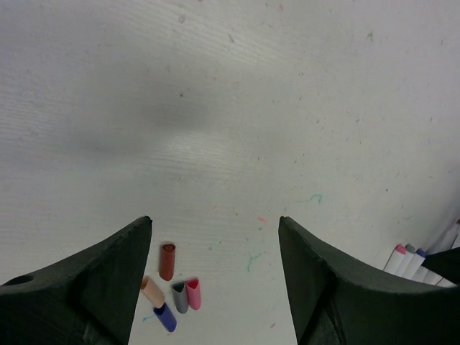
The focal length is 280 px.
From the tips of the fingers, how far forward along the approach axis is the pink cap at 194,294? Tell me briefly.
The pink cap at 194,294: 0.4 inches.

Which direction and how far sideways to align the fingertips with the pink cap at 194,294? Answer in a sentence.
That's 1.1 inches left.

Quick one: fingertip distance to the grey cap at 180,292? Answer in a sentence.
That's about 5.4 inches.

State whether the dark red cap at 168,249 appears left or right of the gripper. Tell me briefly.
From what I can see, left.

Distance the end effector must still advance to come level with the dark red cap at 168,249? Tell me briefly.
About 1.1 inches along the axis.

